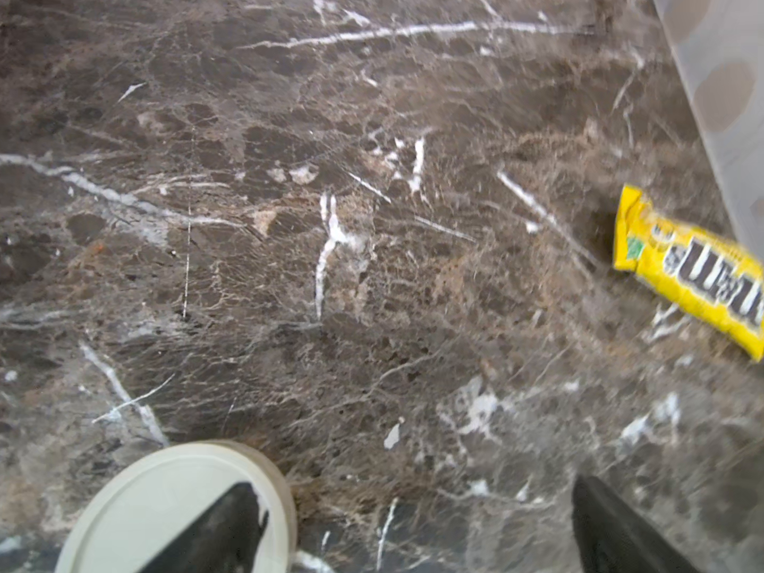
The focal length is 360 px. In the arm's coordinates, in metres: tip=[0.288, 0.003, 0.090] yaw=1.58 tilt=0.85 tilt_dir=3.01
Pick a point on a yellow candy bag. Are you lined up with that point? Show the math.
Yellow candy bag: pixel (697, 270)
Where the gripper would land, going straight down: (391, 476)
Offset right in the picture: about 0.176 m
Offset up in the picture: about 0.104 m
Picture right, in the arm's axes = (cos(yaw), sin(yaw)) = (cos(1.58), sin(1.58)) = (-0.009, 1.000)
Picture up, in the arm's axes = (-sin(yaw), cos(yaw)) = (-1.000, -0.009)
Move = offset right * picture right + offset up * picture up = 0.176 * (-0.009, 1.000) + 0.104 * (-1.000, -0.009) = (-0.106, 0.175) m
New position = tip + move = (0.288, 0.003) + (-0.106, 0.175) = (0.182, 0.178) m
Length of the move = sqrt((-0.106)^2 + 0.175^2) = 0.205 m
Lined up (within 0.02 m)? 0.205 >= 0.02, so no
